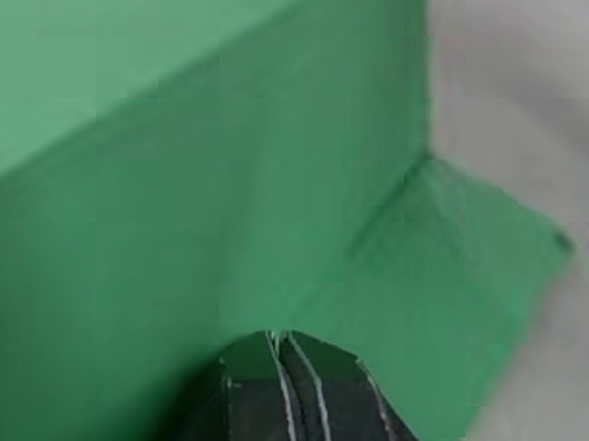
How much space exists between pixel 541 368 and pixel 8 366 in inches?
3.43

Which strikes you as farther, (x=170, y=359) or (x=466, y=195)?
(x=466, y=195)

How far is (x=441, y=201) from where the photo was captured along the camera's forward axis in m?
0.131

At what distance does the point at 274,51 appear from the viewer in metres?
0.091

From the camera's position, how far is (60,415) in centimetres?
7.0

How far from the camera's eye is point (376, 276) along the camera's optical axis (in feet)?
0.381

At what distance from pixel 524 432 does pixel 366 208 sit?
41 millimetres

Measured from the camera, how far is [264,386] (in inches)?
2.76

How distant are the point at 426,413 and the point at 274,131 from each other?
43 millimetres

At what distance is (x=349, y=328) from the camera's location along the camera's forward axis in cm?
10.8

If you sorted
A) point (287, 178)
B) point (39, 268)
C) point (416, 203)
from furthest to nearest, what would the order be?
point (416, 203) > point (287, 178) > point (39, 268)

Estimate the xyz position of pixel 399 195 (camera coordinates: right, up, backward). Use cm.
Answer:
(1.7, 0.4, -12.8)

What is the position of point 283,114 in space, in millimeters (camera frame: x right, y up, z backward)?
(-2, 13, -94)

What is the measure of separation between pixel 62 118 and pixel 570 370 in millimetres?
92

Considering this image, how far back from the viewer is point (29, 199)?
65 millimetres

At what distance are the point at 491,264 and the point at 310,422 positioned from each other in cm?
6.5

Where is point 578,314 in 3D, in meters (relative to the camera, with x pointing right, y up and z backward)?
(0.049, -0.016, -0.135)

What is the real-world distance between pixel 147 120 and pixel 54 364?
0.025m

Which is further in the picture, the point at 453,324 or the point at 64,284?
the point at 453,324

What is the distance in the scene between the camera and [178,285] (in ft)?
0.263

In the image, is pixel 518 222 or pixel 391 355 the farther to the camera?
pixel 518 222

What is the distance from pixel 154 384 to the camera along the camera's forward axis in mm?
79

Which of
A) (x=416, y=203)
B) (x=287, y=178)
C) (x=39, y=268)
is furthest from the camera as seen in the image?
(x=416, y=203)
